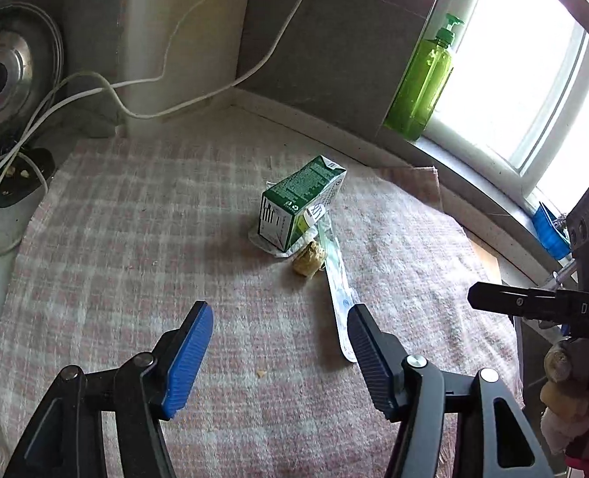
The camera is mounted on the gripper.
What distance separates the pink checked cloth at <147, 243> from the camera?
25.7 centimeters.
What's the depth to the spot at pixel <199, 249>?
27.3 centimeters.
Looking at this photo, is the green soap bottle at <425, 83> or the green milk carton at <299, 202> farther from where the picture was taken?
The green soap bottle.
